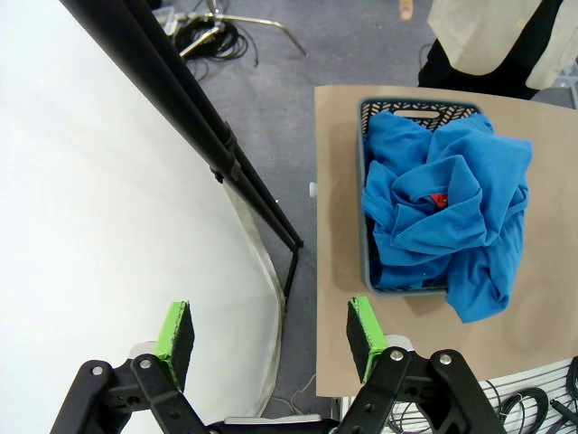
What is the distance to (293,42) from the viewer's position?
4.978 feet

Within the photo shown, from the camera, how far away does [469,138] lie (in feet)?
1.149

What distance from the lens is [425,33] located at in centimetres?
158.9

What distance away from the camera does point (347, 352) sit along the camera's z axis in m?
0.531

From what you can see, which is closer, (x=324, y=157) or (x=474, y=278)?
(x=474, y=278)

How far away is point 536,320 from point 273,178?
4.027ft

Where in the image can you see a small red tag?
(440, 200)

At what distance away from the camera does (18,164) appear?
29.6 cm

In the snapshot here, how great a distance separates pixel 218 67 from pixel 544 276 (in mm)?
1749

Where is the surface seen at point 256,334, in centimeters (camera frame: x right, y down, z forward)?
(-10.9, 38.5, 104.3)

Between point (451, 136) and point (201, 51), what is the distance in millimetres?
1710

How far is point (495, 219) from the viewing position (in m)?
0.327

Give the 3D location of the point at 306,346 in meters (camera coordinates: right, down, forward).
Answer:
(0.078, 0.556, 1.359)

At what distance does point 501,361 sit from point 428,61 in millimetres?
891

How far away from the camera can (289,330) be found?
1.380 meters

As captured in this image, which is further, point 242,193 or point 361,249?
point 361,249

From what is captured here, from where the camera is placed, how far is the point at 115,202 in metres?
0.508
